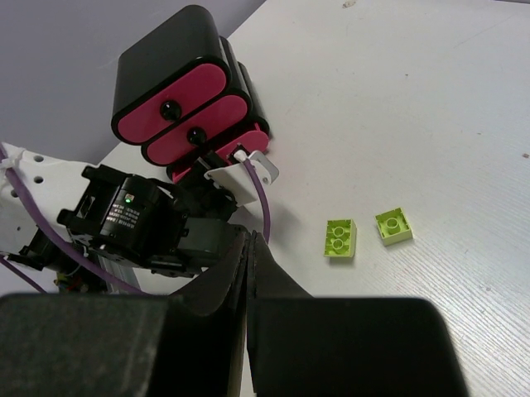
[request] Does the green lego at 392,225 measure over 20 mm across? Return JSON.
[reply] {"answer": true}
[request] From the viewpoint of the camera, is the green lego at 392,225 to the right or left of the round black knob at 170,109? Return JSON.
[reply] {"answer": "right"}
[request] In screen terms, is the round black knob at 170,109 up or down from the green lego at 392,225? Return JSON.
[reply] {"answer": "up"}
